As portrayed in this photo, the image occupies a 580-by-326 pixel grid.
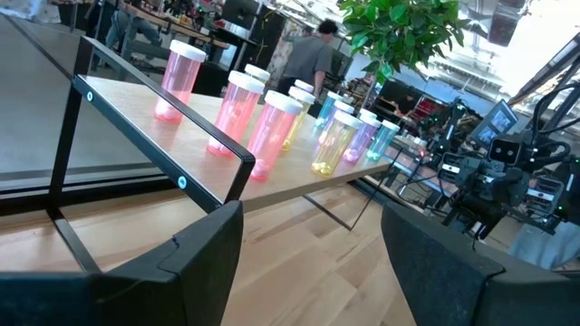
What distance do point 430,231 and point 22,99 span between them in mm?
2913

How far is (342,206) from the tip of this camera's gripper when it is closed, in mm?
537

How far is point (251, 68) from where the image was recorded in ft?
1.001

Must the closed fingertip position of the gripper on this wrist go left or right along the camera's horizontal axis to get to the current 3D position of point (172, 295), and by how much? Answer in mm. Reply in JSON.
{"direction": "left", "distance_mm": 32}

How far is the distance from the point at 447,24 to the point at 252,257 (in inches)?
21.45

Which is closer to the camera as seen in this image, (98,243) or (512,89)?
(98,243)

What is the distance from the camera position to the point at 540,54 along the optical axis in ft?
9.270

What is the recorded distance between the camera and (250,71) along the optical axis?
300 millimetres

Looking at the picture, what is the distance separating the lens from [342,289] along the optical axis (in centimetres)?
38.5

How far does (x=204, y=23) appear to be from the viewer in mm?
3723

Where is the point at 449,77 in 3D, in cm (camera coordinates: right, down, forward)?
(180.8, -100.8, 333.6)

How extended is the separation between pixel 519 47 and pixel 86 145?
12.936 ft

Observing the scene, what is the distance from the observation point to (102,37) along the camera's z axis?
131.36 inches

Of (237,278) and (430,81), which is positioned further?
(430,81)

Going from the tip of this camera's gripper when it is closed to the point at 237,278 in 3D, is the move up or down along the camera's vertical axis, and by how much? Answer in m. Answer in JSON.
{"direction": "down", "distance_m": 0.106}

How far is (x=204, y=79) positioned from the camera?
3.342 meters

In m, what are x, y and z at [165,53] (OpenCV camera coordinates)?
(-1.492, -1.317, 3.442)

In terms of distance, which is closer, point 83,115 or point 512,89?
point 83,115

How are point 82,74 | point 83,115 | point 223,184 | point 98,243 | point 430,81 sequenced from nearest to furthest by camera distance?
point 223,184
point 82,74
point 98,243
point 83,115
point 430,81

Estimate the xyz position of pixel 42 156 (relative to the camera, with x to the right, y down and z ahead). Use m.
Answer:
(-1.433, -0.053, 1.667)

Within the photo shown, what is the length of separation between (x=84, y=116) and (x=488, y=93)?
3.907 metres

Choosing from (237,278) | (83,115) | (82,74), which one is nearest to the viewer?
(82,74)

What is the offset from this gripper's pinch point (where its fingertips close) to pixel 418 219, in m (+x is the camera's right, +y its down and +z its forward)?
(0.028, -0.003, -0.021)

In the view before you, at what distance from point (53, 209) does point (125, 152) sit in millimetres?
2055

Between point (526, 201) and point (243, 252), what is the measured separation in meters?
0.510

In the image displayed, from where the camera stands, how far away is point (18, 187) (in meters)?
0.284

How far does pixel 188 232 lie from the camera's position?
7.8 centimetres
